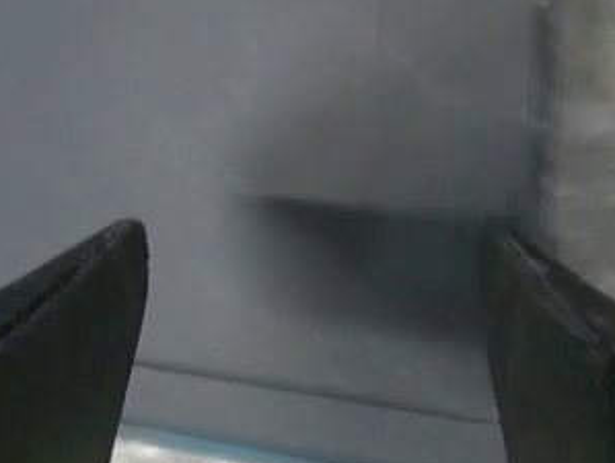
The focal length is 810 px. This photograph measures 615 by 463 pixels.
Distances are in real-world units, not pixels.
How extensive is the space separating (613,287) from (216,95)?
101 millimetres

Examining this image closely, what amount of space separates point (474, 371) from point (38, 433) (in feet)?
0.292

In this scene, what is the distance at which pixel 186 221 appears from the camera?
0.176 m

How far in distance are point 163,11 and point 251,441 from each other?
0.313ft

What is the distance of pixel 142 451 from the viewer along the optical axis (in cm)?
25.6

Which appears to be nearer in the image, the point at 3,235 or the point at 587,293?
the point at 587,293

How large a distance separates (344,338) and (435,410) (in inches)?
0.91

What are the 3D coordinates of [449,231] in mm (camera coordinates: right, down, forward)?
(27, 0, 156)

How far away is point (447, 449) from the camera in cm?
16.8

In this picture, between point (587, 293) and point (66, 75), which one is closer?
point (587, 293)

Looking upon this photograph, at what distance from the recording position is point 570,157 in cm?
18.4

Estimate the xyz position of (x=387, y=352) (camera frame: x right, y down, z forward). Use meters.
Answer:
(0.016, 0.024, 0.167)

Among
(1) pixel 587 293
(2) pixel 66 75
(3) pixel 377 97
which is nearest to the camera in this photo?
(1) pixel 587 293

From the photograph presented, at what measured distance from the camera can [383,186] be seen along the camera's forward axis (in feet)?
0.519

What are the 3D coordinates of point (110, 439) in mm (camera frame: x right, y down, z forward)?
(-31, 32, 132)

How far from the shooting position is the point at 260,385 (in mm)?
180

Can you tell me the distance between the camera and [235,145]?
167mm

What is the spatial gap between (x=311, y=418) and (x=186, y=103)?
0.236 feet

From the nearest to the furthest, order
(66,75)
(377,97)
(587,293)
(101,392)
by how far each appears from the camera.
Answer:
(587,293) < (101,392) < (377,97) < (66,75)

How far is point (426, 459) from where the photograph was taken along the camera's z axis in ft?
0.560

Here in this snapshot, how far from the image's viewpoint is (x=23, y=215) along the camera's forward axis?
193 mm

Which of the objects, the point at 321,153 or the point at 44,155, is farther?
the point at 44,155

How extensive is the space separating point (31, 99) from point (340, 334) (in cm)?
8.7
